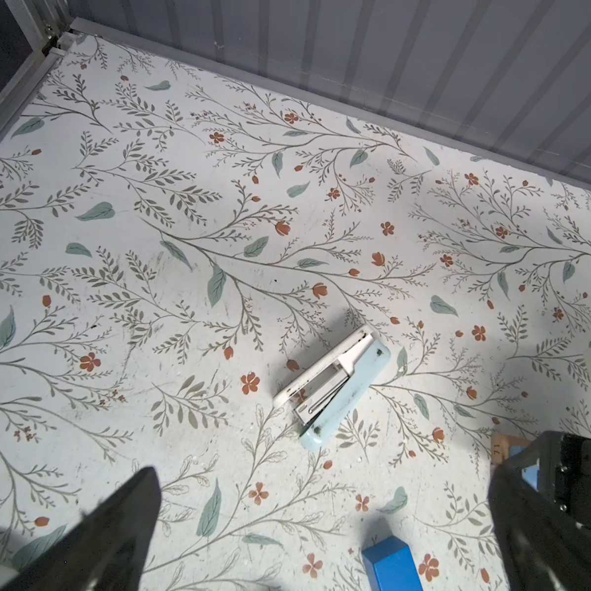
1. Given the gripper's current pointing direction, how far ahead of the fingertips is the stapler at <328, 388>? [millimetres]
148 millimetres
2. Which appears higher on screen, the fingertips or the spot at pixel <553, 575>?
The fingertips
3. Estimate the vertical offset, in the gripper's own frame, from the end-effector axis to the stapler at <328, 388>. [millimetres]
Down: 96 millimetres
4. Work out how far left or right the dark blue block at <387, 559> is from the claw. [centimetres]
Right: 4.6 centimetres
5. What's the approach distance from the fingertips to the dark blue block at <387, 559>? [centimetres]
6.9 centimetres
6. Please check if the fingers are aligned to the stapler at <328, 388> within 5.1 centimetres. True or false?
False
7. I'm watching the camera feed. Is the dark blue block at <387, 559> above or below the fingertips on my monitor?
Below
